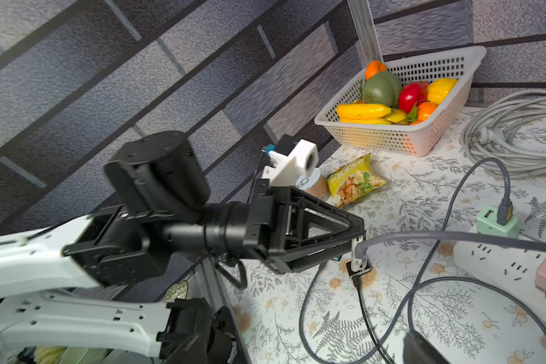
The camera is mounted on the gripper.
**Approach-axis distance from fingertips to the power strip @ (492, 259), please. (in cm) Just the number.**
20.6

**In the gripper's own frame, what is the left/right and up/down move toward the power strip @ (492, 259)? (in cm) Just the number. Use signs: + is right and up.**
[26.0, -11.6]

